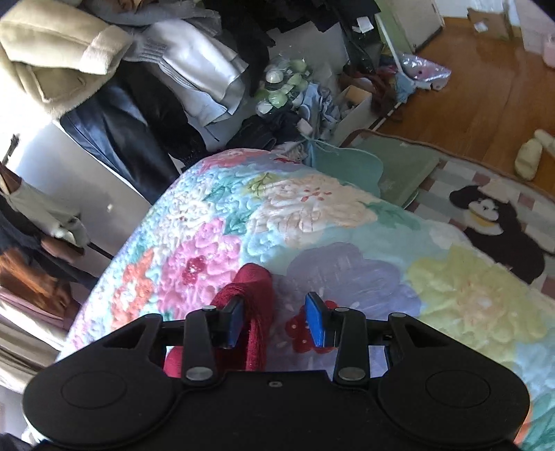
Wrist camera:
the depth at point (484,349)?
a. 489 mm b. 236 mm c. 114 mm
c
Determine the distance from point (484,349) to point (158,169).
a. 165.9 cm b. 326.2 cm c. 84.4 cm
c
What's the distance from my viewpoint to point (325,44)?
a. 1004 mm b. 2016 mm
a
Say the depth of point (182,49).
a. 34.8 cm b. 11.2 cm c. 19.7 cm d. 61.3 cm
d
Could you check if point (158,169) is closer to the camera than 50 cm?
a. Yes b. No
b
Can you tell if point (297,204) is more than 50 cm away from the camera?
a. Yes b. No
b
